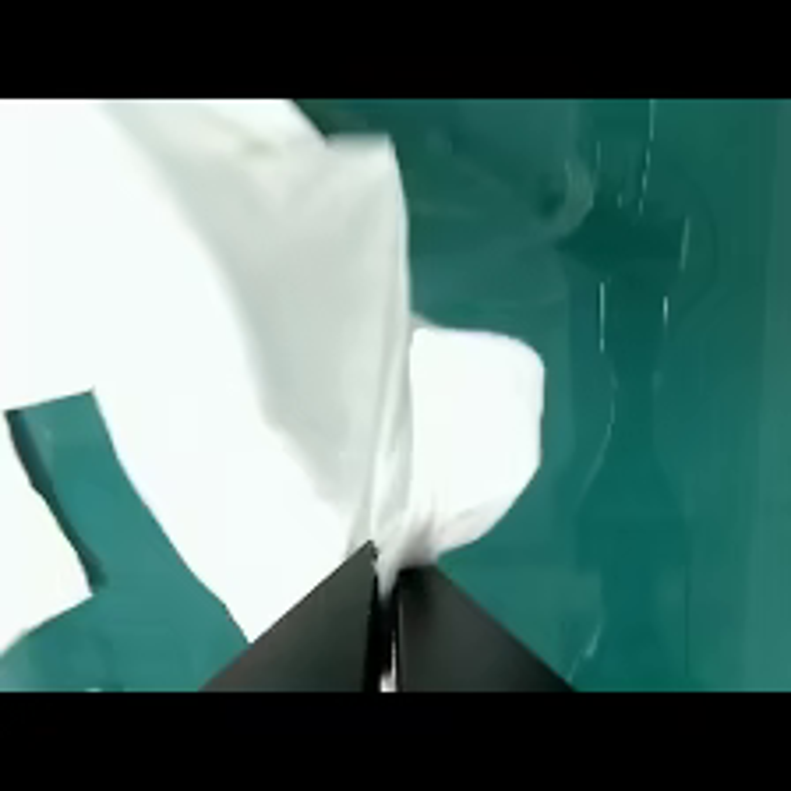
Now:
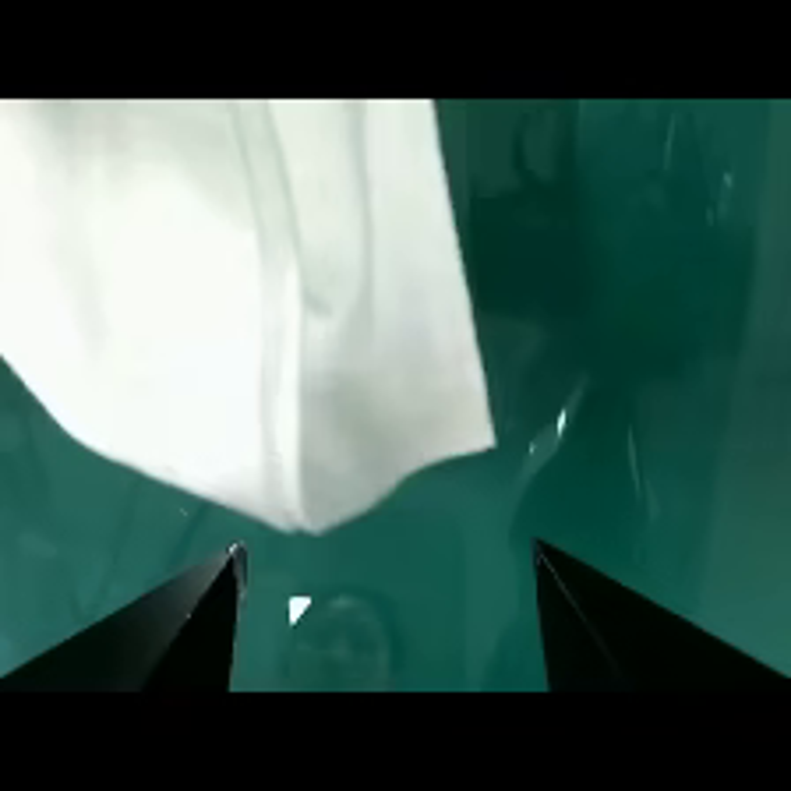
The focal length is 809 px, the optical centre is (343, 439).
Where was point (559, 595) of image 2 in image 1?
on the gripper
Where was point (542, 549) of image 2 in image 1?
on the gripper
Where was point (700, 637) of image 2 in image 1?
on the gripper
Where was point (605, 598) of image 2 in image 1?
on the gripper
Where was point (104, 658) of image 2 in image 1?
on the gripper
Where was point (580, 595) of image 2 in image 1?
on the gripper
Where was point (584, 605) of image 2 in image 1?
on the gripper
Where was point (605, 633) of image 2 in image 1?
on the gripper
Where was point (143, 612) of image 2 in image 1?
on the gripper
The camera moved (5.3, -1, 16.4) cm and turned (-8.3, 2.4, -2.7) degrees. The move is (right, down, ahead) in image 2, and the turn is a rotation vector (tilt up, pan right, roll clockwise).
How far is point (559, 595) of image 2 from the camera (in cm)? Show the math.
In image 1: it moves with the camera, so can't triangulate
Estimated depth ≈ 14.4 cm
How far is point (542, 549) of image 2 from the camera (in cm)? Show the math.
In image 1: it moves with the camera, so can't triangulate
Estimated depth ≈ 15.9 cm
